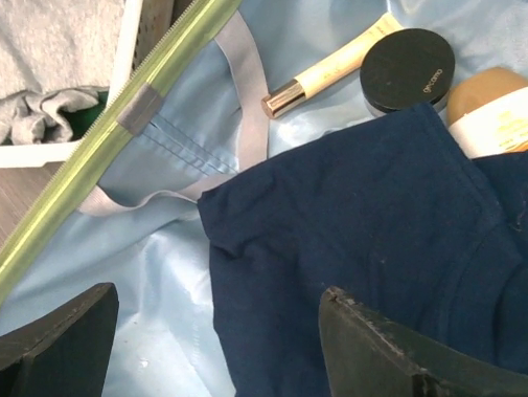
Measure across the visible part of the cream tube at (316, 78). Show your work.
Actual size ≈ 12.5 cm
Edges: (266, 114), (398, 22)
Size in pixels = √((398 − 266)² + (114 − 22)²) = 161 px
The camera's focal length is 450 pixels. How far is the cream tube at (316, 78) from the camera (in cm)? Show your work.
Distance = focal length × actual size / size in pixels = 450 × 12.5 / 161 = 34.9 cm
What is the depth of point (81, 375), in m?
0.114
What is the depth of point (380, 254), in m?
0.294
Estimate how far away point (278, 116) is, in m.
0.336
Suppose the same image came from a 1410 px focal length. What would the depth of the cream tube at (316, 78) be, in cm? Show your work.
Distance = focal length × actual size / size in pixels = 1410 × 12.5 / 161 = 109.5 cm
